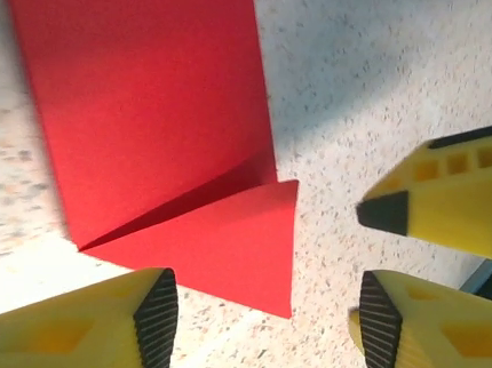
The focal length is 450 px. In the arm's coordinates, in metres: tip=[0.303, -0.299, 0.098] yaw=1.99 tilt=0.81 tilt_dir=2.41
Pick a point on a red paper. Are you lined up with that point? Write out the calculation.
Red paper: pixel (136, 24)
Spot straight below the gripper: (98, 194)
Gap right in the image ≈ 0.017 m
Gap up in the image ≈ 0.058 m
Image right, in the arm's axes = (cos(yaw), sin(yaw)) = (cos(1.99), sin(1.99)) = (-0.407, 0.913)
Image up, in the arm's axes = (-sin(yaw), cos(yaw)) = (-0.913, -0.407)
Move = gap right × image right + gap up × image up = 0.017 × (-0.407, 0.913) + 0.058 × (-0.913, -0.407) = (-0.060, -0.008) m
Target = tip + move = (0.303, -0.299) + (-0.060, -0.008) = (0.243, -0.307) m
Distance to move = √((-0.060)² + (-0.008)²) = 0.061 m
Lined up (within 0.02 m)? 0.061 ≥ 0.02, so no
